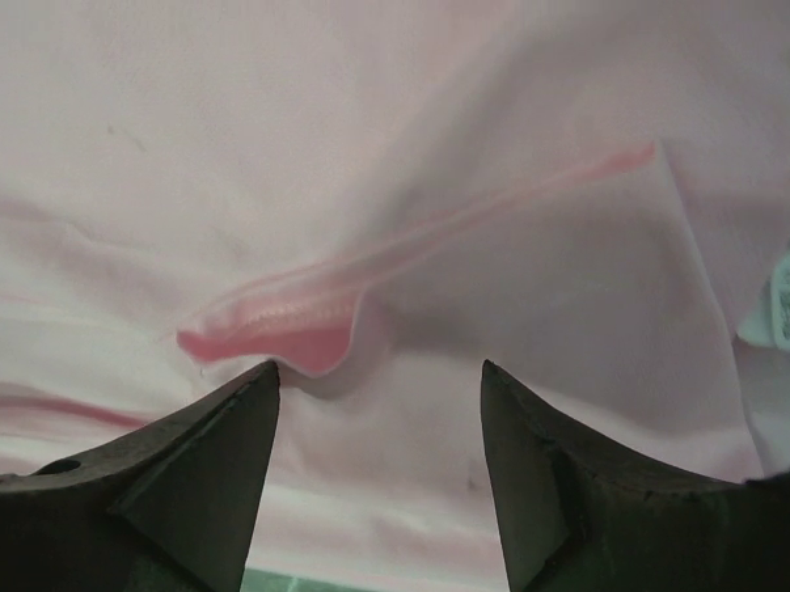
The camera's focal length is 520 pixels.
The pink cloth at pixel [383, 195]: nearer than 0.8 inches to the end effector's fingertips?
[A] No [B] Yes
A
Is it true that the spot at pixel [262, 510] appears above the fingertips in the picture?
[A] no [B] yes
A
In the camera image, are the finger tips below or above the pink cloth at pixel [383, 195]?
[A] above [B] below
B
